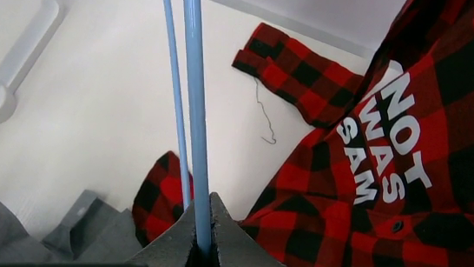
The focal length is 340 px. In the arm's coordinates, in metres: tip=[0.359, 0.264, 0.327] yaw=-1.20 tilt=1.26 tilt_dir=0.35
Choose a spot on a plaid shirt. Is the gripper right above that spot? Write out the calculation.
Plaid shirt: pixel (386, 187)
Where the gripper would land: (205, 199)
Offset right in the image ≈ 0.196 m
Offset up in the image ≈ 0.061 m
Image right, in the arm's axes = (cos(yaw), sin(yaw)) = (cos(-1.20), sin(-1.20)) = (0.362, -0.932)
Image up, in the arm's axes = (-sin(yaw), cos(yaw)) = (0.932, 0.362)
Move = offset right × image right + offset up × image up = 0.196 × (0.362, -0.932) + 0.061 × (0.932, 0.362) = (0.128, -0.161) m
Target = tip + move = (0.359, 0.264) + (0.128, -0.161) = (0.487, 0.103) m
Distance to move = √(0.128² + (-0.161)²) = 0.206 m
Lined up (within 0.02 m)? 0.206 ≥ 0.02, so no
